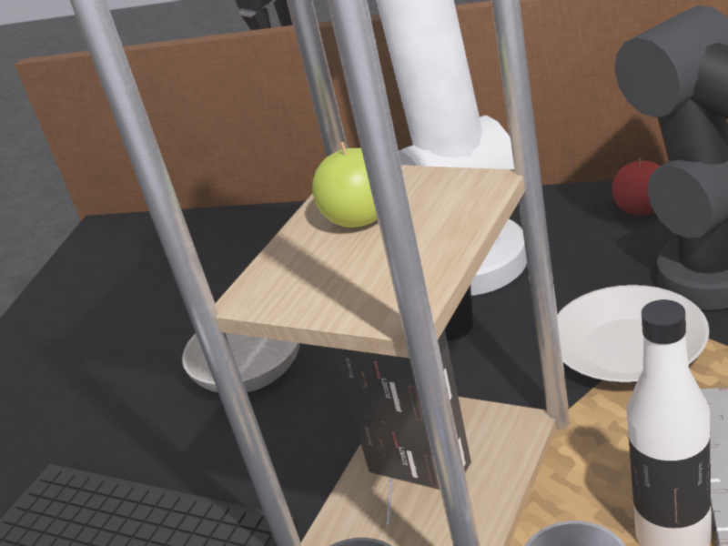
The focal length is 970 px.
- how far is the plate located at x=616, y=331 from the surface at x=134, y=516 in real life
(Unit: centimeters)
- ~52.5 centimeters
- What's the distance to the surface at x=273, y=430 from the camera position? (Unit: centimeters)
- ~101.7 centimeters
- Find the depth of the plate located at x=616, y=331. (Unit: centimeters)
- ~102.8 centimeters
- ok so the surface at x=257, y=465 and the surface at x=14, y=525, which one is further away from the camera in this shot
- the surface at x=14, y=525
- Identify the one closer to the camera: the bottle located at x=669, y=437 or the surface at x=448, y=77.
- the bottle located at x=669, y=437
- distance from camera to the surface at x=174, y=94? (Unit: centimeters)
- ~136.2 centimeters
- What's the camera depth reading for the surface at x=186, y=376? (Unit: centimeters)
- ~112.7 centimeters
